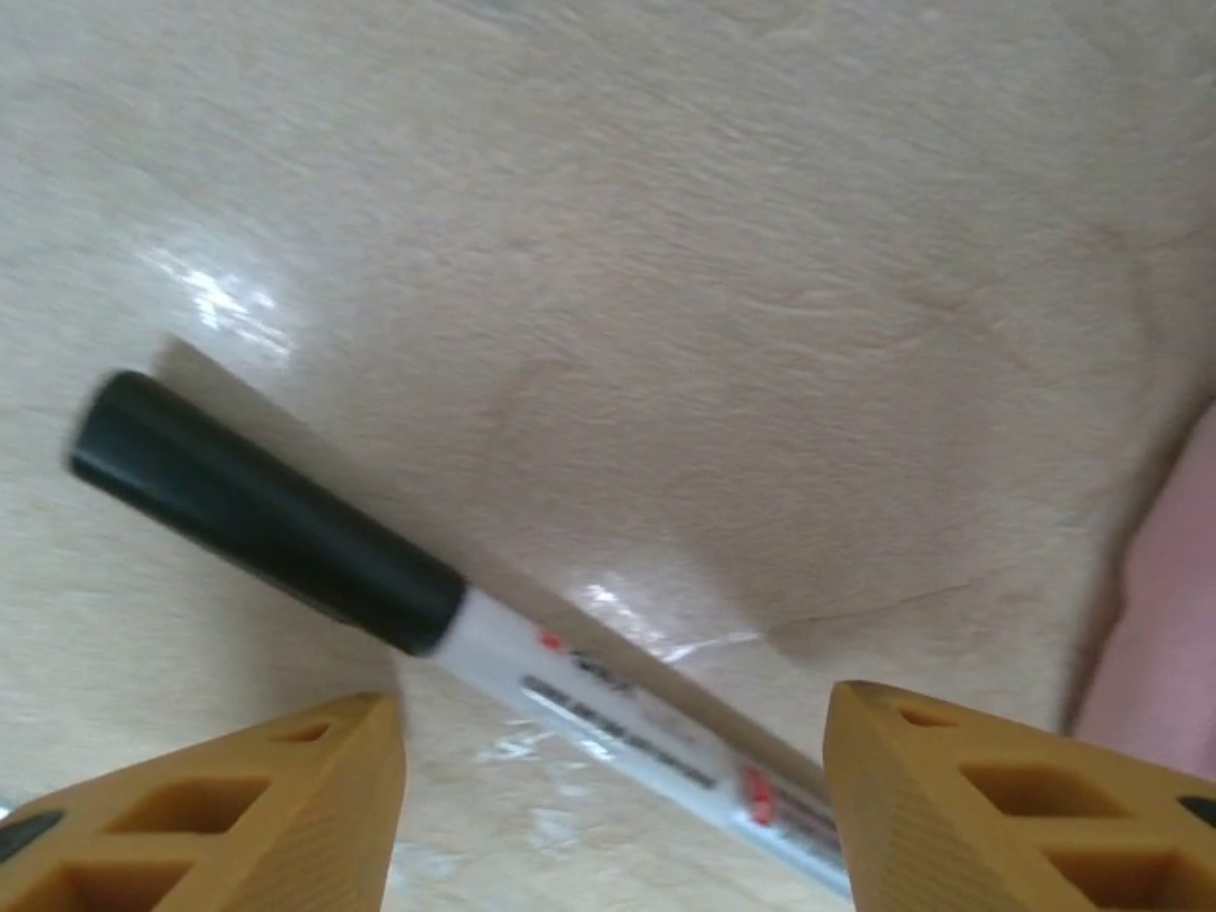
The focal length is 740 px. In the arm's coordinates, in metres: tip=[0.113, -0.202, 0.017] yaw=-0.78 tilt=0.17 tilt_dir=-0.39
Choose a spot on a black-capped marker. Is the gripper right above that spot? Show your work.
Black-capped marker: pixel (572, 673)
Where the gripper would land: (606, 721)
Offset right in the image: about -0.003 m
Offset up in the image: about 0.008 m
Image right, in the arm's axes = (cos(yaw), sin(yaw)) = (cos(-0.78), sin(-0.78)) = (0.711, -0.703)
Image up, in the arm's axes = (-sin(yaw), cos(yaw)) = (0.703, 0.711)
Move = offset right * image right + offset up * image up = -0.003 * (0.711, -0.703) + 0.008 * (0.703, 0.711) = (0.003, 0.008) m
Target = tip + move = (0.113, -0.202) + (0.003, 0.008) = (0.116, -0.194) m
Length of the move = sqrt(0.003^2 + 0.008^2) = 0.009 m
Lined up (within 0.02 m)? 0.009 < 0.02, so yes
